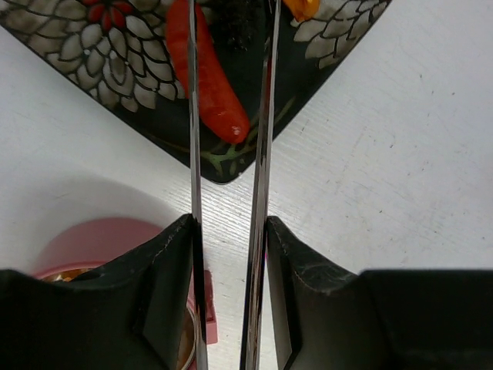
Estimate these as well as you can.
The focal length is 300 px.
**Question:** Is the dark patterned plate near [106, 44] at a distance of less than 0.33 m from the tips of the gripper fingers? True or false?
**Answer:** true

